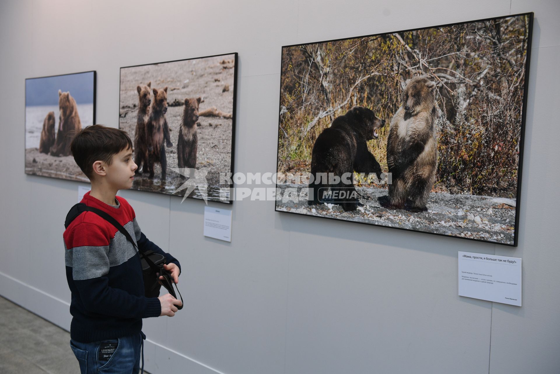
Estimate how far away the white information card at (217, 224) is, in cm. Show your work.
Opposite edges: (217, 208), (217, 239)
True size ~ 20.5 cm
Size in the image = 239 - 208 = 31 px
Focal length ~ 410 px
Distance from the camera = focal length * true size / size in the image = 410 * 20.5 / 31 = 271.1 cm
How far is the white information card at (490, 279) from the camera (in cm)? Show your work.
Opposite edges: (458, 278), (521, 278)
True size ~ 27.0 cm
Size in the image = 521 - 458 = 63 px
Distance from the camera = focal length * true size / size in the image = 410 * 27.0 / 63 = 175.7 cm
